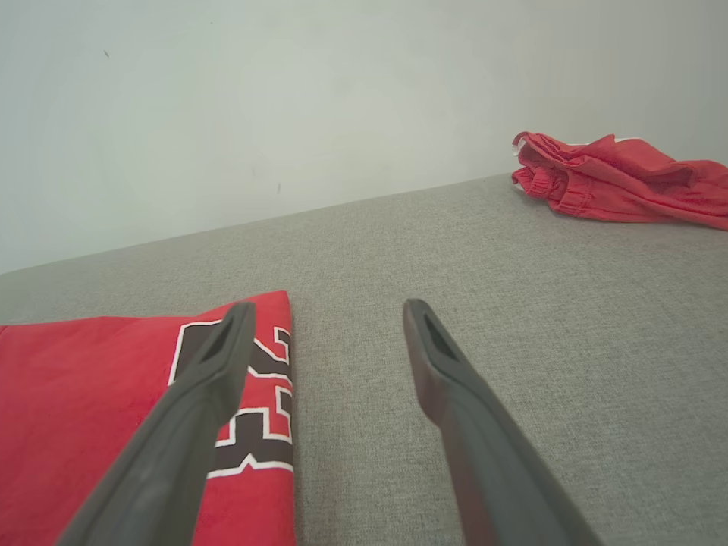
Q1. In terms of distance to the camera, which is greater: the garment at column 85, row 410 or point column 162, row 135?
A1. point column 162, row 135

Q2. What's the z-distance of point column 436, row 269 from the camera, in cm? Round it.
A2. about 29 centimetres

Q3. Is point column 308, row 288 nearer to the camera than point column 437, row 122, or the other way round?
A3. point column 308, row 288

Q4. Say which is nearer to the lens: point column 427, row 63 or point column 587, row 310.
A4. point column 587, row 310

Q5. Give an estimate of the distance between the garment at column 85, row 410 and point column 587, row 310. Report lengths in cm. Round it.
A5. about 30 centimetres

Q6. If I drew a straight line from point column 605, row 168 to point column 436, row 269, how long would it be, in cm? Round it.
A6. about 15 centimetres

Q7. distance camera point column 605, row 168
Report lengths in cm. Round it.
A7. about 30 centimetres

